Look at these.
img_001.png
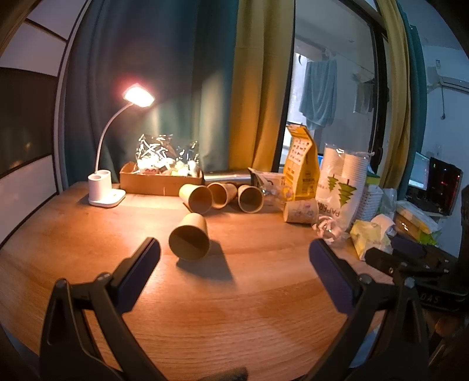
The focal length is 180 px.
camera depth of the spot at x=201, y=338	156 mm
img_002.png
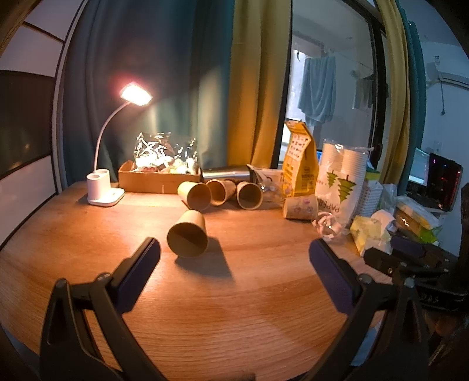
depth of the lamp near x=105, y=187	416 mm
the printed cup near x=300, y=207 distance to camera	434 mm
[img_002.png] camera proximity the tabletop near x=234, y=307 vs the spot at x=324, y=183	the tabletop near x=234, y=307
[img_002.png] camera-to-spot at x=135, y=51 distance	387 mm
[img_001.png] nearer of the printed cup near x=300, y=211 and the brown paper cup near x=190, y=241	the brown paper cup
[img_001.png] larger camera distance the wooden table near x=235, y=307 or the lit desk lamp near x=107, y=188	the lit desk lamp
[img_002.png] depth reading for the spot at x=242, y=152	614 mm
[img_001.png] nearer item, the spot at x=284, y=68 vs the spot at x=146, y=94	the spot at x=146, y=94
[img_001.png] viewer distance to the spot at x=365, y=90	1419 mm
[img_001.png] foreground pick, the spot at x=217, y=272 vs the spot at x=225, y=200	the spot at x=217, y=272
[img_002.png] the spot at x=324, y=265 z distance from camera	87 mm
